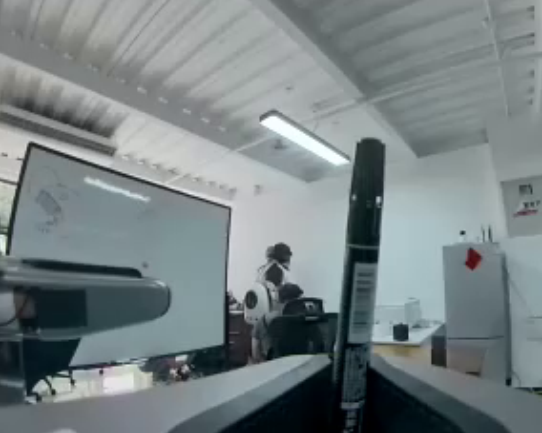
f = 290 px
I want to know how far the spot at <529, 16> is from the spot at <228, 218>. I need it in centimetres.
It's about 238.3 centimetres.
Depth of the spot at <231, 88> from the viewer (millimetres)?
Roughly 2488 millimetres from the viewpoint.
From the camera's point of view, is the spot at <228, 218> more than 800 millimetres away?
Yes.
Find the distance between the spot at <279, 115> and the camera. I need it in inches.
85.3 inches, roughly.
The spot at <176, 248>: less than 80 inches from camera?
Yes.
